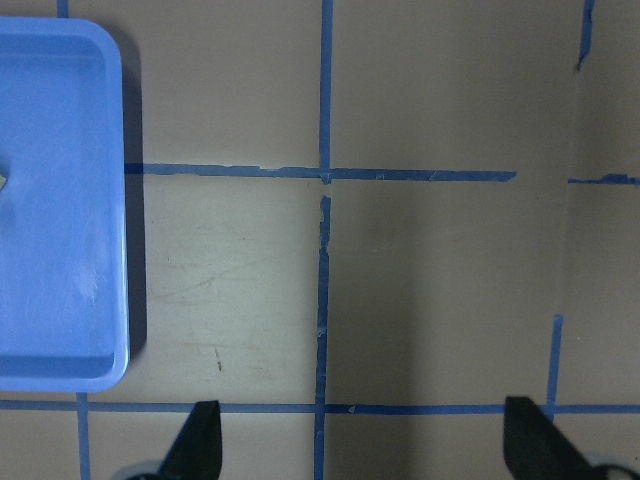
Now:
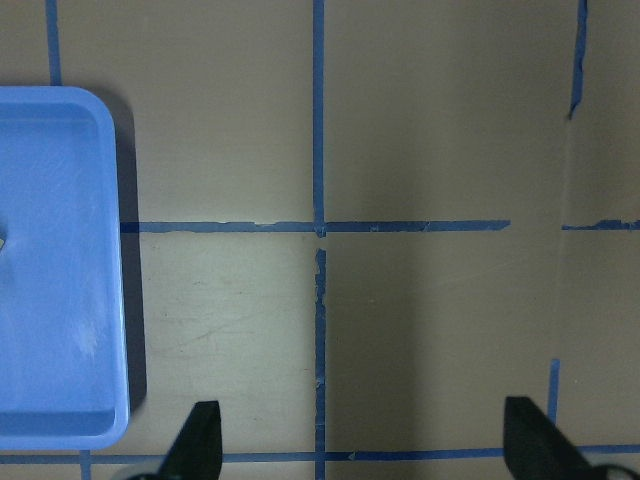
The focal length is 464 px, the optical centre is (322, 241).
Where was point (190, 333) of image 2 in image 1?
[192, 279]
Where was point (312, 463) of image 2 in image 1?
[312, 415]
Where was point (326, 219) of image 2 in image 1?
[332, 165]
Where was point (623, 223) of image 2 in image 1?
[629, 178]
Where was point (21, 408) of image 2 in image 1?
[18, 352]
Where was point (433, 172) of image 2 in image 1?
[440, 120]
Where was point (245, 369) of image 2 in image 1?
[246, 317]
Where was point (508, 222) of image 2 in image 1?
[514, 173]
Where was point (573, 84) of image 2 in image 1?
[582, 35]
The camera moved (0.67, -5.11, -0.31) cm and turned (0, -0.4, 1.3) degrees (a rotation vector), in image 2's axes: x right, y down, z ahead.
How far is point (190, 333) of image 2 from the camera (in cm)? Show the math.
Match in image 1: (192, 279)
Lens distortion: small
Without the rotation = (192, 279) rotated by (0, 0.4, -1.3) degrees = (196, 282)
Disparity in y = 282 - 333 = -51 px
Pixels from centre = 282 - 241 = 41 px
Depth = (focal length · move down - pixels from centre · move ahead) / disparity = (464 · (-5.11) - 41 · (-0.31)) / (-51) = (-2371.04 - (-12.71)) / (-51) = -2358.33 / (-51) = 46.2 cm
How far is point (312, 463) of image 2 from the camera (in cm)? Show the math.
Match in image 1: (312, 415)
Lens distortion: small
Without the rotation = (312, 415) rotated by (0, 0.4, -1.3) degrees = (319, 415)
Disparity in y = 415 - 463 = -48 px
Pixels from centre = 415 - 241 = 174 px
Depth = (focal length · move down - pixels from centre · move ahead) / disparity = (464 · (-5.11) - 174 · (-0.31)) / (-48) = (-2371.04 - (-53.94)) / (-48) = -2317.1 / (-48) = 48.3 cm
